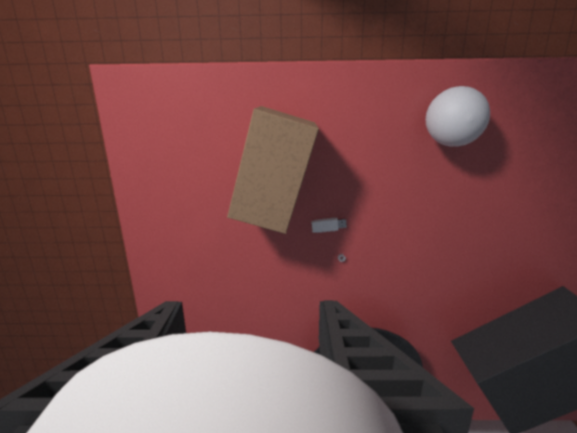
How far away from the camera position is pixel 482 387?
0.464m

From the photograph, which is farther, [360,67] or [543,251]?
[543,251]

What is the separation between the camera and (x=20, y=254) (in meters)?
1.239

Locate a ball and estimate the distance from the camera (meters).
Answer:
[457, 116], 0.365 meters

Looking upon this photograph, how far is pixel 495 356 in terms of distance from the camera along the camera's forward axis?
1.565 ft

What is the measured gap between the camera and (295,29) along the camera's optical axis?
0.973 meters

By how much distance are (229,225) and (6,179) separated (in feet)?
3.607

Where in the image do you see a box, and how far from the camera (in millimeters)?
[271,168], 368 millimeters

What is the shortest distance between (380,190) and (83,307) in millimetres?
1312

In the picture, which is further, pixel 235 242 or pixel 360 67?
pixel 235 242

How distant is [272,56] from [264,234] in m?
0.714

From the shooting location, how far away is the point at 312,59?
0.999m

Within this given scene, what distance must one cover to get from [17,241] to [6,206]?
13.0 cm

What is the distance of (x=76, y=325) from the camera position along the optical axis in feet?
4.408

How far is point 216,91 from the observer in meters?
0.421

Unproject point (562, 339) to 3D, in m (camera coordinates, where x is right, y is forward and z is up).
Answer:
(0.358, 0.442, -0.161)

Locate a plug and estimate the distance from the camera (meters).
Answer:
(328, 225), 0.469 meters

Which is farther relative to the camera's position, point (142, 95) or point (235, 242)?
point (235, 242)

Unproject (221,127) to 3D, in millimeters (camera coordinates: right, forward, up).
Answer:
(-86, 436, 114)

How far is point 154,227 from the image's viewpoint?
485 millimetres
